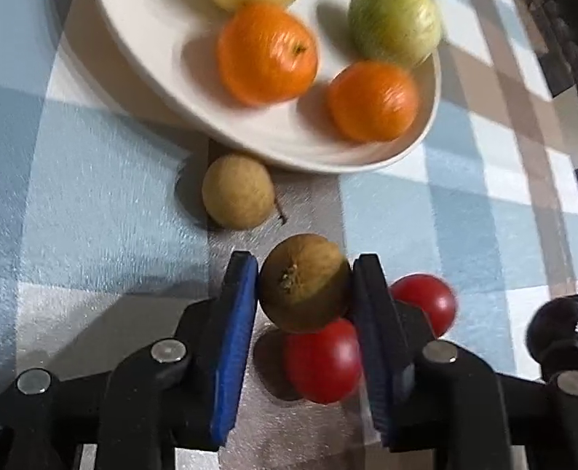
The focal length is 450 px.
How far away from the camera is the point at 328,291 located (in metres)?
0.122

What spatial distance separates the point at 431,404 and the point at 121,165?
4.89 inches

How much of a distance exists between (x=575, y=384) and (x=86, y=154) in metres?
0.154

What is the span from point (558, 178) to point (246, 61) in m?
0.343

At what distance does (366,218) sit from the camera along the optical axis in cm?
20.8

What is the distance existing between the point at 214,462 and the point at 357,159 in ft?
0.445

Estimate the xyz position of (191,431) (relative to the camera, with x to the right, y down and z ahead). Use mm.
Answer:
(-17, 36, 74)

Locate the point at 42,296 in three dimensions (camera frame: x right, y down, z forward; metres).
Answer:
(-0.076, 0.022, 0.124)

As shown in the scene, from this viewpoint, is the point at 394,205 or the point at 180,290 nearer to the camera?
the point at 180,290

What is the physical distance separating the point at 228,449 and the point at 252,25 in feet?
0.502

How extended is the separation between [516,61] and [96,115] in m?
0.408

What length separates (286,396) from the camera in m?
0.162

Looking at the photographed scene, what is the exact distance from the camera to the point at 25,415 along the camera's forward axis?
2.65 inches

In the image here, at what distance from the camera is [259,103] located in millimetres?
168

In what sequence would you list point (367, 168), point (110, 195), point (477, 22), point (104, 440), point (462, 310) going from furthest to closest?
point (477, 22) > point (462, 310) > point (367, 168) > point (110, 195) > point (104, 440)

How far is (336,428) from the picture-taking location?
0.170 metres

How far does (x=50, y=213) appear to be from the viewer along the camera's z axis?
0.430ft

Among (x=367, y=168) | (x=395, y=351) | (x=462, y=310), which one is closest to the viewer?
(x=395, y=351)

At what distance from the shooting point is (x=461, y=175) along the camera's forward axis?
265 millimetres

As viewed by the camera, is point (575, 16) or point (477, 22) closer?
point (477, 22)

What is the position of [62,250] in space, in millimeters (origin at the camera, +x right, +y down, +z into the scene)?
(-72, 7, 131)

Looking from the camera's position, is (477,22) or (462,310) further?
(477,22)

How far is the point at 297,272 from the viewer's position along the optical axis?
0.122 metres
